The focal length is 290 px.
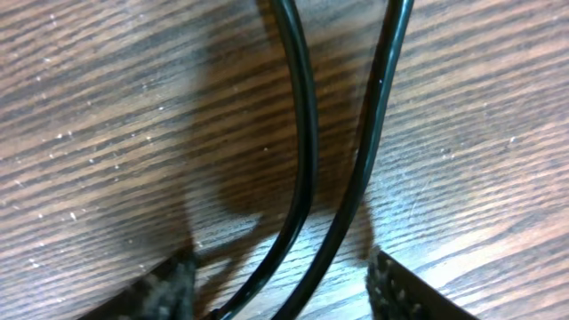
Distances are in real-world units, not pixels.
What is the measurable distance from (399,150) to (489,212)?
40 millimetres

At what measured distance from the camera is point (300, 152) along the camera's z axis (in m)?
0.082

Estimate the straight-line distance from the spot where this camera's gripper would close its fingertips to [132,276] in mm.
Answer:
52

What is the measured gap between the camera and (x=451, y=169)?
3.44 inches

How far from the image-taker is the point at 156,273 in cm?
7.3

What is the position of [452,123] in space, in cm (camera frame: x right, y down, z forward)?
(4.7, -1.1, 8.2)

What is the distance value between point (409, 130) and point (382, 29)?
28 mm

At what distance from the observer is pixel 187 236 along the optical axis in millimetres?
93

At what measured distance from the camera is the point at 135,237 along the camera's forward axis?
9.2 cm

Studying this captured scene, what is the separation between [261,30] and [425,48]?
42 mm

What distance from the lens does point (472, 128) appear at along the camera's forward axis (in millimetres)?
83

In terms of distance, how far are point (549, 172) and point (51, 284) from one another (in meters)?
0.168

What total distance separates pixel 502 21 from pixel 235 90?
0.229ft

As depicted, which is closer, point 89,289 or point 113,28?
point 113,28

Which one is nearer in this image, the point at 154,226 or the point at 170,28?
the point at 170,28

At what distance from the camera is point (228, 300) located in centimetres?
10.2

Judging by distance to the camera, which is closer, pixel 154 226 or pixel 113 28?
pixel 113 28

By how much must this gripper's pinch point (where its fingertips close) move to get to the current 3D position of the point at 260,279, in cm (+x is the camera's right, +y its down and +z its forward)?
(-0.7, 0.6, 0.1)

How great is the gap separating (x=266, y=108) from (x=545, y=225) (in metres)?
0.102

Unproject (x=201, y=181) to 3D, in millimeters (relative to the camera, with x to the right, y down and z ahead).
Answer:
(-25, 6, 85)

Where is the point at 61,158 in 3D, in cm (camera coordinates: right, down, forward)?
(-6.3, -0.1, 8.1)

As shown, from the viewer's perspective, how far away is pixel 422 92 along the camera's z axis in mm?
78

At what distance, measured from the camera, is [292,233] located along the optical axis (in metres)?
0.091

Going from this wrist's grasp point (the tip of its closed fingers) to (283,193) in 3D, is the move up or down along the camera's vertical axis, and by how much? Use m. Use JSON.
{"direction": "up", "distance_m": 0.024}

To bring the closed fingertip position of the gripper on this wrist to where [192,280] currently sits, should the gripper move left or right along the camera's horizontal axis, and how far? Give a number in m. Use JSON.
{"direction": "left", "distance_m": 0.029}
